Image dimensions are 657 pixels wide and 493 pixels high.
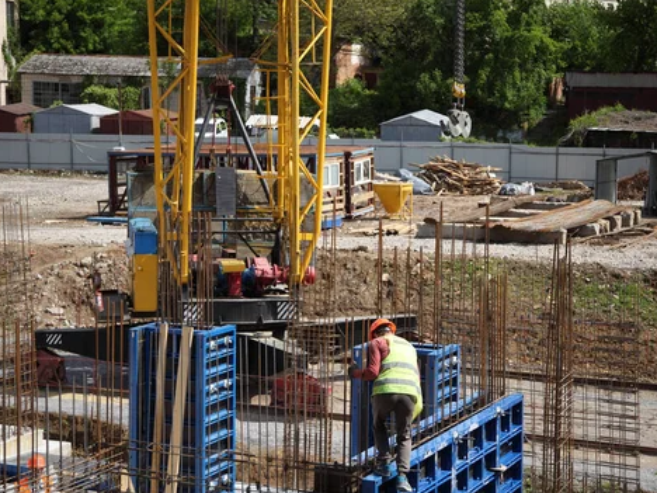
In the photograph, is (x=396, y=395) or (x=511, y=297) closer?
(x=396, y=395)

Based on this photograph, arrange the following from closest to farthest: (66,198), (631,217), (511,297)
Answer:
(511,297) < (631,217) < (66,198)

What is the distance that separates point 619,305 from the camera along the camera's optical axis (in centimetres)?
2167

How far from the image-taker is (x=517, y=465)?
11.9m

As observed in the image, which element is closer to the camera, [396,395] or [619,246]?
[396,395]

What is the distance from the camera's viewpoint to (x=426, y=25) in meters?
50.5

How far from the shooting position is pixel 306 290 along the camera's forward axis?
61.1 ft

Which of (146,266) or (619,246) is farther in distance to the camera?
(619,246)

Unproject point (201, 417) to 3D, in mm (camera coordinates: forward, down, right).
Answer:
(11254, 1516, -1124)

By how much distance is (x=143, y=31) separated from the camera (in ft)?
188

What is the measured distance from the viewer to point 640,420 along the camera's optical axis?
53.9 feet

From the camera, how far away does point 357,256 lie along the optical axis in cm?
2443

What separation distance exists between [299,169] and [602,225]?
40.7 ft

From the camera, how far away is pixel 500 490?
11534 mm

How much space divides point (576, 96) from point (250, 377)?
3323 centimetres

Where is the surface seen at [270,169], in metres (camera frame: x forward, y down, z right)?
(17.61, -1.07, -0.81)

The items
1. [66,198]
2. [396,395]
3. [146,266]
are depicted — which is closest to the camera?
[396,395]

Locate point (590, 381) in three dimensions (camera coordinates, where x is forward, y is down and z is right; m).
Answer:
(17.98, 1.92, 3.73)

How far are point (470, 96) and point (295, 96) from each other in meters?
34.1

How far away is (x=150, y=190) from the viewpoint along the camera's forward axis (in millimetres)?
20392

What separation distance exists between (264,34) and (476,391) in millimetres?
42966

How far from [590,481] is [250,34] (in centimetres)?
4401

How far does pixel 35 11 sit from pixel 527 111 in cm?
2280
